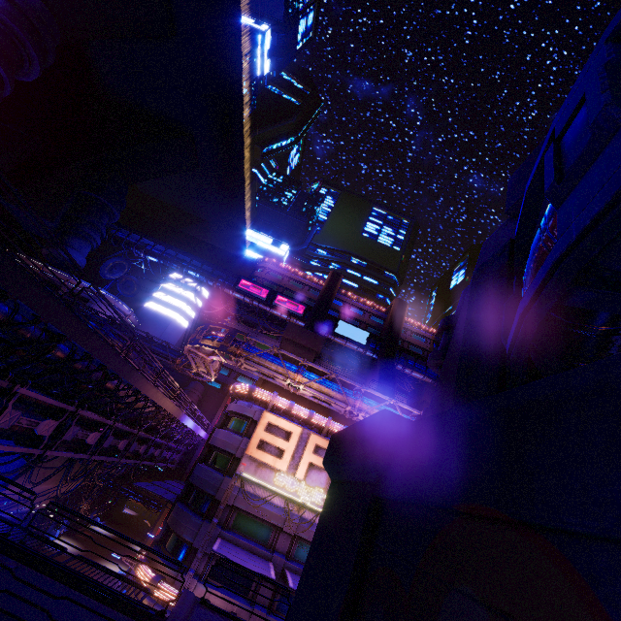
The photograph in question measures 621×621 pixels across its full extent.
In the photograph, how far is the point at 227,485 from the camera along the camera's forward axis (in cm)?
2311

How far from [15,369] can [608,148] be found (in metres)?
17.1

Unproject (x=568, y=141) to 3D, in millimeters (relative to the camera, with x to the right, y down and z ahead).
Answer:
(2228, -1464, 2686)

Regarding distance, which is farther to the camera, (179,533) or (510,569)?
(179,533)

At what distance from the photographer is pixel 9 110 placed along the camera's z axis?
5097cm

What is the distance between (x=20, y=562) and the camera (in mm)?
6445

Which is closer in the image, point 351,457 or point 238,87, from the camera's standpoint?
point 351,457

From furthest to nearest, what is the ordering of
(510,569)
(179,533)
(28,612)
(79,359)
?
(179,533), (79,359), (28,612), (510,569)

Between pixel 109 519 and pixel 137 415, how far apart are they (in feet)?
179

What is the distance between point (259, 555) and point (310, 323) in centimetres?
3861

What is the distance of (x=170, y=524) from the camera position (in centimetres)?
2294

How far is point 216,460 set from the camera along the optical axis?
83.0 ft

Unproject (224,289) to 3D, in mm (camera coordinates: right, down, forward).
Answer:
(-16896, -4105, 61094)

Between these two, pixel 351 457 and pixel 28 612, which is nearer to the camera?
pixel 351 457

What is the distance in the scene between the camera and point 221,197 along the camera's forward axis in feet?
257

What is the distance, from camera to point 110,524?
2256 inches

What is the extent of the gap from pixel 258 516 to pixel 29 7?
57332mm

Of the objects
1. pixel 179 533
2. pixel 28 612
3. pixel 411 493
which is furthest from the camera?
pixel 179 533

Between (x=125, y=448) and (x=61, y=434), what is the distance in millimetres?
10776

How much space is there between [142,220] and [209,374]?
6043cm

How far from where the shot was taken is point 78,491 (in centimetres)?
4584

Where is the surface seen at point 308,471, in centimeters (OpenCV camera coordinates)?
(-19, 1227, 2372)

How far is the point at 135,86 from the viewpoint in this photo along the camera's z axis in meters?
59.9
